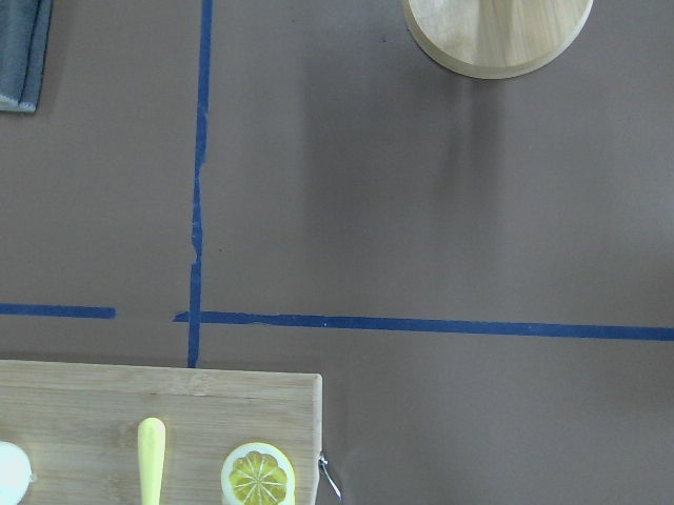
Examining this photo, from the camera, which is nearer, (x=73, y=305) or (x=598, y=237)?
(x=598, y=237)

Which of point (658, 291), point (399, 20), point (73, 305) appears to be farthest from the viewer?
point (73, 305)

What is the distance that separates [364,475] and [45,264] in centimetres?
33.3

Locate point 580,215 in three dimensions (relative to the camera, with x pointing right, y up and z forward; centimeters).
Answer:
(19.0, 2.8, 38.3)

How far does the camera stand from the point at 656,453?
37.0 centimetres

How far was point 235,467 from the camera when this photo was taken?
38.4 cm

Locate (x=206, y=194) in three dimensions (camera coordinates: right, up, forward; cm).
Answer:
(-11.3, 4.9, 42.0)

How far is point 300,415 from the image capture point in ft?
1.271

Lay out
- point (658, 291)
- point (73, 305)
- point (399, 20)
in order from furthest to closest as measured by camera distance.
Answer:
1. point (73, 305)
2. point (399, 20)
3. point (658, 291)

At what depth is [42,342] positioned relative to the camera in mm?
434

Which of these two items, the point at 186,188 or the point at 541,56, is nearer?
the point at 541,56

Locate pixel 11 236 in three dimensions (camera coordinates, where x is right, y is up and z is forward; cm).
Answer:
(-29.7, 1.3, 44.1)

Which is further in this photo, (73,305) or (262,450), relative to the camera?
(73,305)

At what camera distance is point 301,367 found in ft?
1.328

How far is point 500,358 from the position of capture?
386mm

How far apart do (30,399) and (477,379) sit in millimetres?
377

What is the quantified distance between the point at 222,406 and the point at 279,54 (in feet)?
0.980

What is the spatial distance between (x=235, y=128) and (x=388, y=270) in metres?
0.179

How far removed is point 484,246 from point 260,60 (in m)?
0.246

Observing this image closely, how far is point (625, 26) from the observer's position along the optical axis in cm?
38.3

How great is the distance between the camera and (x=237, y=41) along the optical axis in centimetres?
42.1

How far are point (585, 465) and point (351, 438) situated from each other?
0.598 ft

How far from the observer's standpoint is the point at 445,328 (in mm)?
392
